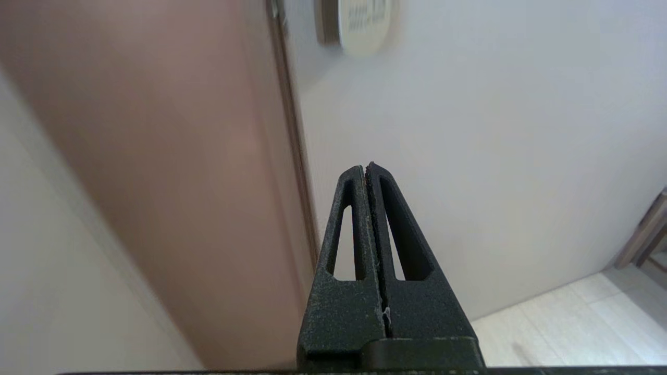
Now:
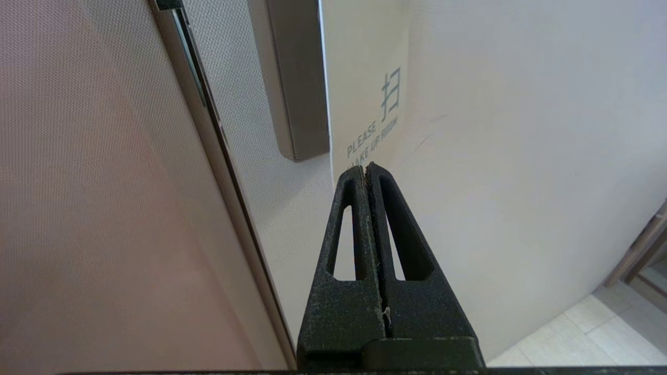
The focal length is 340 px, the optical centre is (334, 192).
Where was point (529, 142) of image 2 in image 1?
[513, 81]
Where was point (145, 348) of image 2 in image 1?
[211, 203]
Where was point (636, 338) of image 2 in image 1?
[637, 313]
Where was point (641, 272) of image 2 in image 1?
[652, 255]
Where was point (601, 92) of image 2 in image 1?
[581, 48]
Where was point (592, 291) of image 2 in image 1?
[600, 270]
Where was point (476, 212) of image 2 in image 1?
[468, 137]
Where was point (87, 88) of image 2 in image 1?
out of view
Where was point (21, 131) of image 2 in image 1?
[175, 17]
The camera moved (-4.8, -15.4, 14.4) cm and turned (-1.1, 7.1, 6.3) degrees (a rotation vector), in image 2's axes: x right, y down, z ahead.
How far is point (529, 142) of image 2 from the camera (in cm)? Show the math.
Same point in image 1: (513, 81)
Lens distortion: small
Corrected for the turn = (513, 81) rotated by (1.1, -7.1, -6.3) degrees = (451, 64)
Disparity in x = 451 - 529 = -78 px
Pixels from centre = 451 - 334 = 117 px
Depth = (focal length * move right - pixels from centre * move ahead) / disparity = (340 * (-4.8) - 117 * 14.4) / (-78) = (-1632 - 1684.8) / (-78) = -3316.8 / (-78) = 42.5 cm
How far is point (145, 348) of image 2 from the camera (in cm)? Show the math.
Same point in image 1: (211, 203)
Lens distortion: small
Corrected for the turn = (211, 203) rotated by (1.1, -7.1, -6.3) degrees = (163, 213)
Disparity in y = 213 - 348 = -135 px
Pixels from centre = 213 - 192 = 21 px
Depth = (focal length * move down - pixels from centre * move ahead) / disparity = (340 * (-15.4) - 21 * 14.4) / (-135) = (-5236 - 302.4) / (-135) = -5538.4 / (-135) = 41.0 cm
